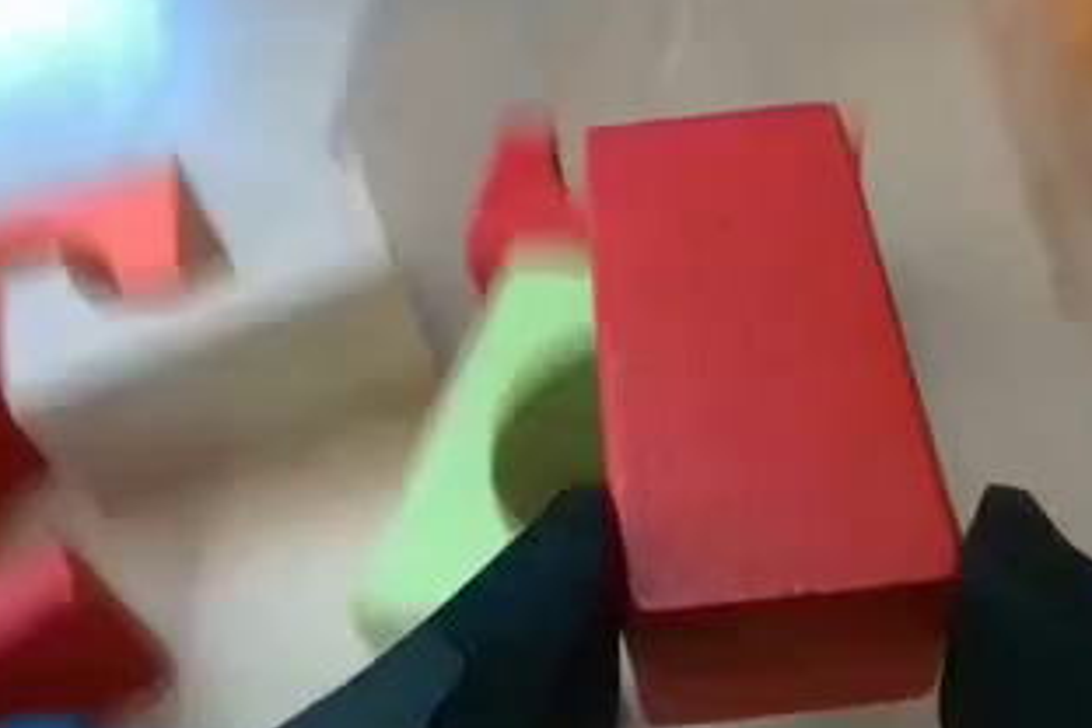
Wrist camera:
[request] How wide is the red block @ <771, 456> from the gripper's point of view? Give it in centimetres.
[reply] 2.9cm
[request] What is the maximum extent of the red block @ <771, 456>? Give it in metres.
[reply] 0.064m
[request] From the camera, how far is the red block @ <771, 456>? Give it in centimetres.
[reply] 10.2cm
